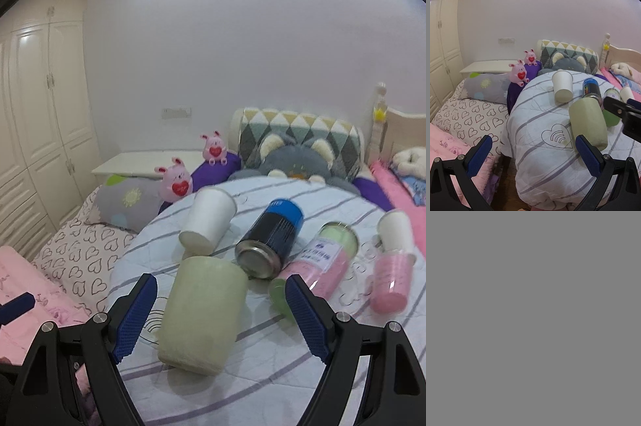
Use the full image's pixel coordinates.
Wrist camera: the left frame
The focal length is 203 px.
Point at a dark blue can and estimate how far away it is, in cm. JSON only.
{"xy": [271, 241], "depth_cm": 22.7}
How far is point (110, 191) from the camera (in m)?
1.052
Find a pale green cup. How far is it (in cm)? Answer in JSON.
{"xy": [202, 311], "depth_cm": 15.7}
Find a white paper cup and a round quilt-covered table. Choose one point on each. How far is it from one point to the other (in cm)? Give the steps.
White paper cup: pixel (207, 223), depth ≈ 27.0 cm
Round quilt-covered table: pixel (289, 377), depth ≈ 15.1 cm
Gap in the image plane ≈ 17.6 cm
Depth gap = 27.0 − 15.1 = 11.9 cm
Straight-line distance = √(gap in the image plane² + depth gap²) = √(17.6² + 11.9²) = 21.2 cm
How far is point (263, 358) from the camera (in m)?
0.172
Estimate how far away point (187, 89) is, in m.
1.072
